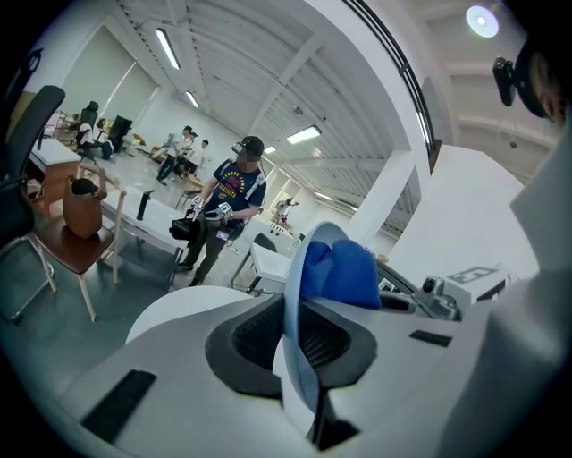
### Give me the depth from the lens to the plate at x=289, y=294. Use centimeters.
Approximately 9.8 cm.

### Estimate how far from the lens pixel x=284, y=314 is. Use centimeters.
Approximately 9.7 cm.

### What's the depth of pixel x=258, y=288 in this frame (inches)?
Approximately 42.3 in.

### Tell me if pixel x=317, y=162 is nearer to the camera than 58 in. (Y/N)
N.

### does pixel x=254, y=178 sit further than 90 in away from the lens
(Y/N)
N.

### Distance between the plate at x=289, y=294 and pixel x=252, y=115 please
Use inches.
Approximately 175.5 in.

